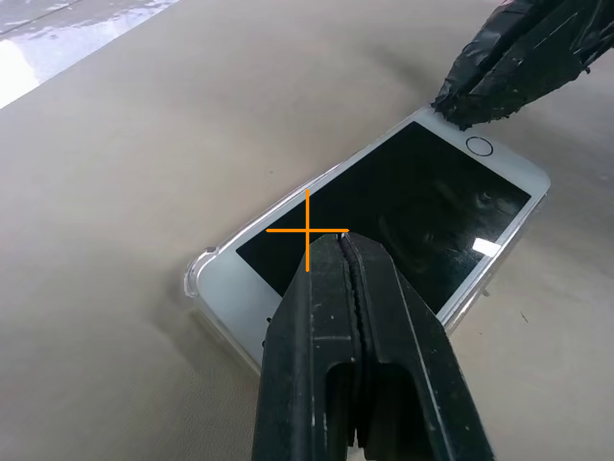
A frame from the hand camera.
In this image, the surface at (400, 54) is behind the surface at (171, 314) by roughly 8.2 cm.
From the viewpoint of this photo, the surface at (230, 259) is 10.1 cm away.
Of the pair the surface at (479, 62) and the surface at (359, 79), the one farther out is the surface at (359, 79).
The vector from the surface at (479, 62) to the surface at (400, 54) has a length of 5.8 cm.
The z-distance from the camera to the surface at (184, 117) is 14.1 cm.
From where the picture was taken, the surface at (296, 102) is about 15.5 cm away.
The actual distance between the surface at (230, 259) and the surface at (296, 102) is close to 8.3 cm.
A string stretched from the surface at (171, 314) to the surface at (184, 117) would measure 7.7 cm.
